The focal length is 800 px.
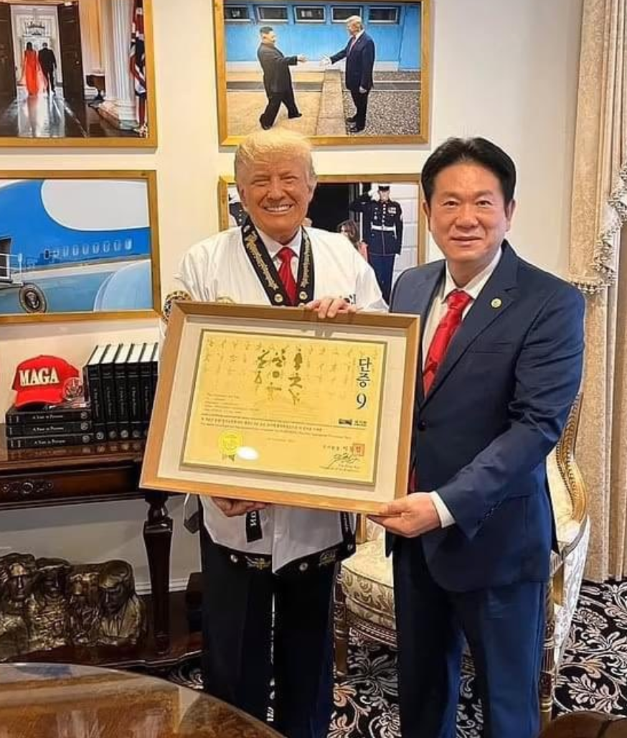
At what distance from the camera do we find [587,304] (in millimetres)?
3087

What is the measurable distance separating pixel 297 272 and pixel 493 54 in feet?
5.27

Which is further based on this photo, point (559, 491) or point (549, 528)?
point (559, 491)

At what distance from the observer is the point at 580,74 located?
296 centimetres

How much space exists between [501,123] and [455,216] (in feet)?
5.19

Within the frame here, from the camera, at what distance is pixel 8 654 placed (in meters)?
2.58

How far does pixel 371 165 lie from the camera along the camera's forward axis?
293 centimetres

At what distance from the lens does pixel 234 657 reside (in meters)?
1.93

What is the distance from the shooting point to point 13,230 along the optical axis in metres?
2.70

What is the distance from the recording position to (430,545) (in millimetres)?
1697

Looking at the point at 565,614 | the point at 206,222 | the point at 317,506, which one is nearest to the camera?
the point at 317,506

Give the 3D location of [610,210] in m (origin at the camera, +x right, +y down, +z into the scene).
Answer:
(1.10, -0.58, 2.95)

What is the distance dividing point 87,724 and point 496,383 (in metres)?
0.98

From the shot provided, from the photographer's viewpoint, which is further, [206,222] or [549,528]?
[206,222]

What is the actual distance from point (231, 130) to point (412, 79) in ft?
2.25

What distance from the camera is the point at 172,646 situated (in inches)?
105

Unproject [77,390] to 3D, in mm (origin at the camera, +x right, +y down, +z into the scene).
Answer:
(-784, 70, 2659)

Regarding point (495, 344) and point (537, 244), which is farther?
point (537, 244)

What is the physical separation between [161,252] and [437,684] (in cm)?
173

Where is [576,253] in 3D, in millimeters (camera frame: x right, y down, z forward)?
(1006, -443, 3052)

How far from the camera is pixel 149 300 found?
2.86 metres

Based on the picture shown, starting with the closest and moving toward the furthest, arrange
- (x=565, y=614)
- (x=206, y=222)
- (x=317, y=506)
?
(x=317, y=506), (x=565, y=614), (x=206, y=222)

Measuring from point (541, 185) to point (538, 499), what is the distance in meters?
1.74
